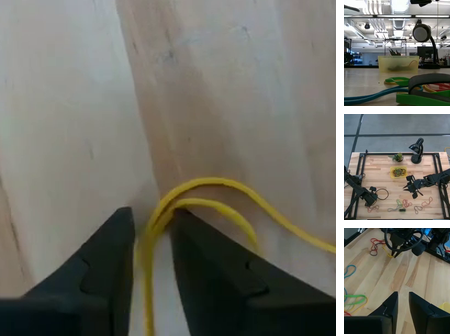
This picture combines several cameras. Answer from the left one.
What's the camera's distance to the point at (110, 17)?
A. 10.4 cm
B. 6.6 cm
B
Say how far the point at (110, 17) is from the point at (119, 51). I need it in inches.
0.3 in
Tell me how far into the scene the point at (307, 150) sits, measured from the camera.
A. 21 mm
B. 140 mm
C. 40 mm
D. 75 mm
D
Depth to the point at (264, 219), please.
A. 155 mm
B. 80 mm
B
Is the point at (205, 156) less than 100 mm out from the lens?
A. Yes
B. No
A
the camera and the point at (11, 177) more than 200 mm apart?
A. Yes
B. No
B
